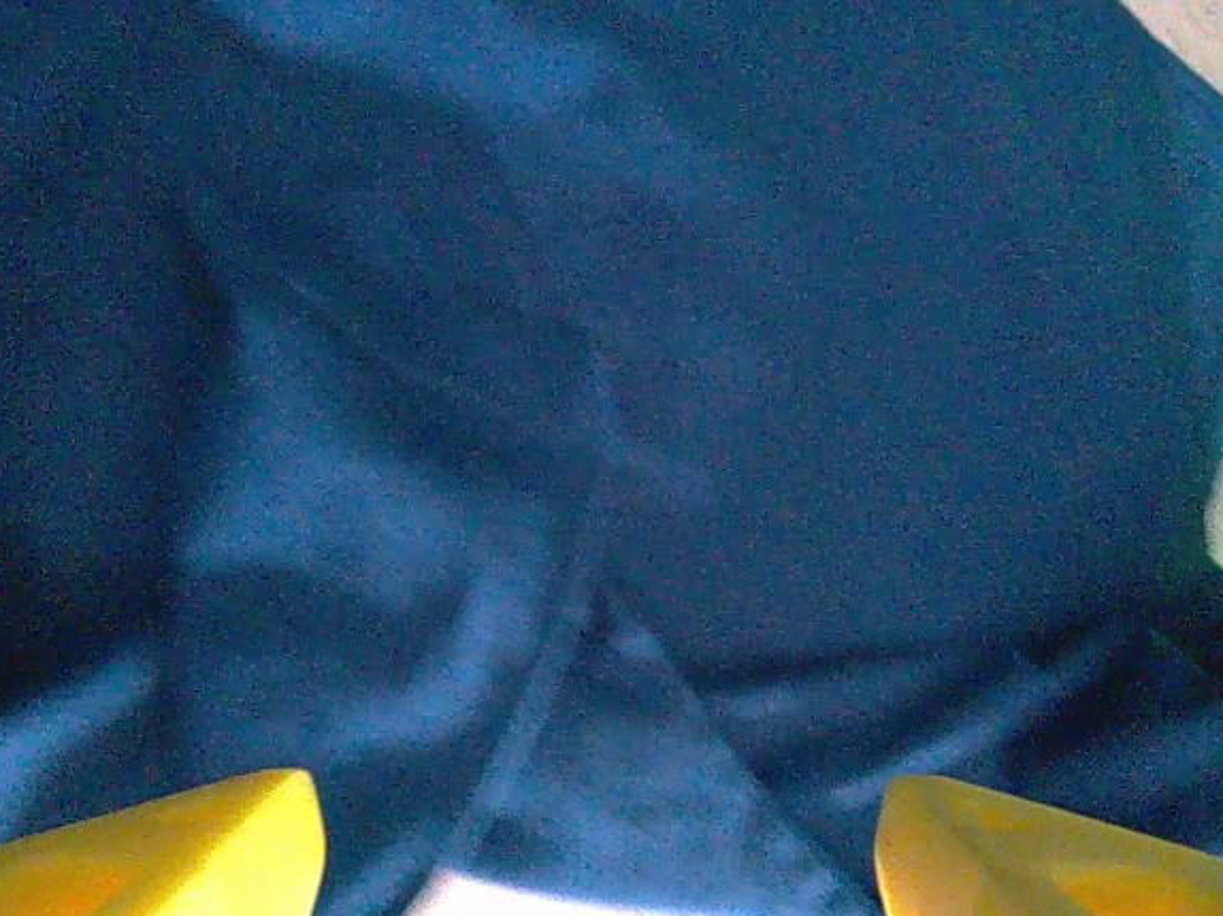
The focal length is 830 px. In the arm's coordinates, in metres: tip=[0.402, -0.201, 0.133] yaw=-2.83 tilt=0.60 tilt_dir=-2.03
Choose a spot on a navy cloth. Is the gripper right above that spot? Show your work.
Navy cloth: pixel (610, 424)
Where the gripper would land: (407, 643)
Gap right in the image ≈ 0.057 m
Gap up in the image ≈ 0.049 m
Image right, in the arm's axes = (cos(yaw), sin(yaw)) = (cos(-2.83), sin(-2.83)) = (-0.952, -0.307)
Image up, in the arm's axes = (-sin(yaw), cos(yaw)) = (0.307, -0.952)
Move = gap right × image right + gap up × image up = 0.057 × (-0.952, -0.307) + 0.049 × (0.307, -0.952) = (-0.039, -0.064) m
Target = tip + move = (0.402, -0.201) + (-0.039, -0.064) = (0.363, -0.265) m
Distance to move = √((-0.039)² + (-0.064)²) = 0.075 m
Lined up (within 0.02 m)? 0.075 ≥ 0.02, so no
